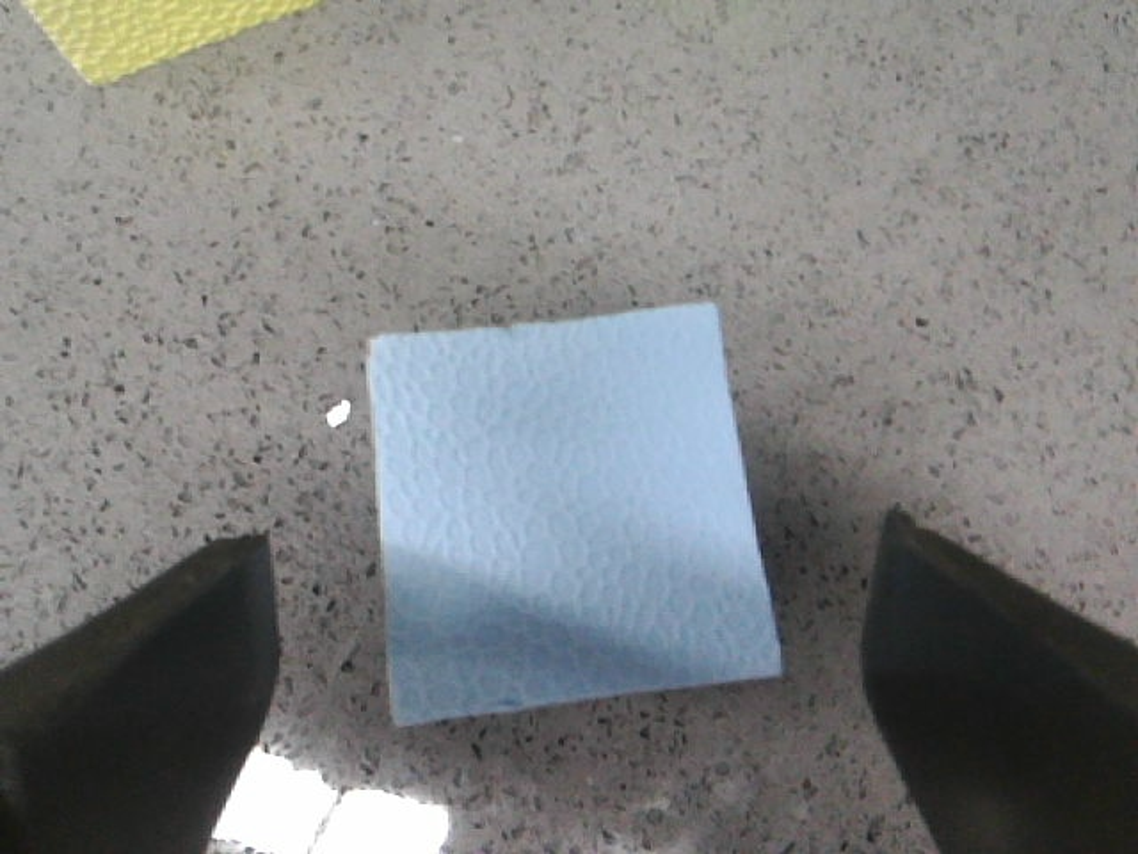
Left or right: which way does the yellow cube seen at (109, 36) travel to reach the block seen at (571, 543) in this shot? right
To get to the yellow cube seen at (109, 36), does the block seen at (571, 543) need to travel up or down in the frame? up
Suppose the fingers open to 4 centimeters. Is the block seen at (571, 543) narrow enough to slip between them? (yes/no) No.
